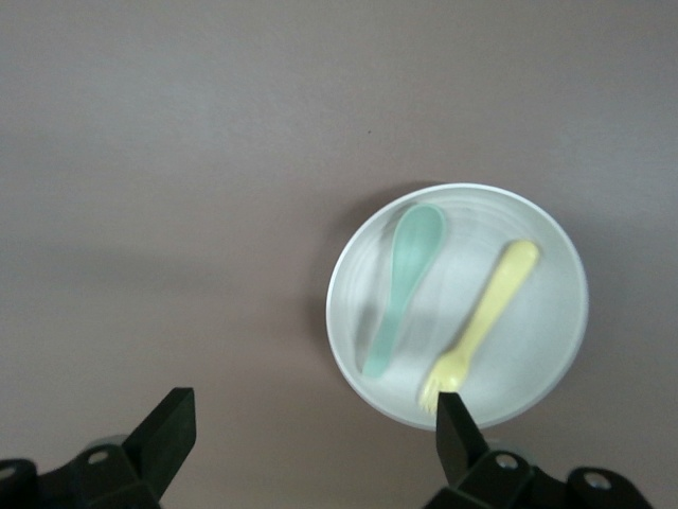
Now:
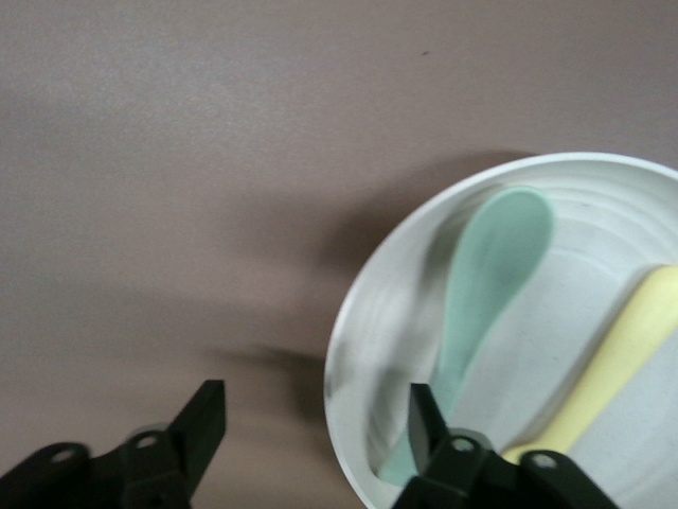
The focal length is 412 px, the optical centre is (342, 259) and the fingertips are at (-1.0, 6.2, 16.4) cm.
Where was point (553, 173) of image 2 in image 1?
[444, 194]
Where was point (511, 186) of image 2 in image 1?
[419, 203]
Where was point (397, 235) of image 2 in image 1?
[359, 232]
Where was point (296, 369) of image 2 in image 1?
[310, 305]
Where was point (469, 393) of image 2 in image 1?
[414, 322]
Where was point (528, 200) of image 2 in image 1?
[428, 211]
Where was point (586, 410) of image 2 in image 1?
[482, 328]
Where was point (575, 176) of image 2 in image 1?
[457, 195]
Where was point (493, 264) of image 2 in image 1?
[415, 246]
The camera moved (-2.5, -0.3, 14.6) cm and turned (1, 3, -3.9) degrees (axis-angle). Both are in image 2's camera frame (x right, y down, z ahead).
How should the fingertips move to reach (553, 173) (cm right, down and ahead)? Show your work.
Match in image 1: (444, 194)
Lens distortion: small
With the camera's turn undone = (444, 194) rotated by (-1, -3, 3.9) degrees = (425, 208)
Shift in x = 425 - 553 = -128 px
Pixels from centre = 425 - 342 = 83 px
Depth = (focal length · move right - pixels from centre · move ahead) / shift = (412 · (-2.5) - 83 · 14.6) / (-128) = (-1030 - 1211.8) / (-128) = -2241.8 / (-128) = 17.5 cm
Right of the camera = (x - centre x) · depth / focal length = (553 - 342) · 17.5 / 412 = 9.0 cm
Down from the camera = (y - centre y) · depth / focal length = (173 - 259) · 17.5 / 412 = -3.7 cm
Offset = (right, down, depth) - fingertips = (9.0, -3.7, 17.5) - (-1.0, 6.2, 16.4) = (10.0, -9.9, 1.1) cm
Between the fingers? no
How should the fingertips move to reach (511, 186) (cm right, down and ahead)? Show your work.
Match in image 1: (419, 203)
Lens distortion: small
With the camera's turn undone = (419, 203) rotated by (-1, -3, 3.9) degrees = (400, 215)
Shift in x = 400 - 511 = -111 px
Pixels from centre = 400 - 342 = 58 px
Depth = (focal length · move right - pixels from centre · move ahead) / shift = (412 · (-2.5) - 58 · 14.6) / (-111) = (-1030 - 846.8) / (-111) = -1876.8 / (-111) = 16.9 cm
Right of the camera = (x - centre x) · depth / focal length = (511 - 342) · 16.9 / 412 = 6.9 cm
Down from the camera = (y - centre y) · depth / focal length = (186 - 259) · 16.9 / 412 = -3.0 cm
Offset = (right, down, depth) - fingertips = (6.9, -3.0, 16.9) - (-1.0, 6.2, 16.4) = (7.9, -9.2, 0.5) cm
Between the fingers? no
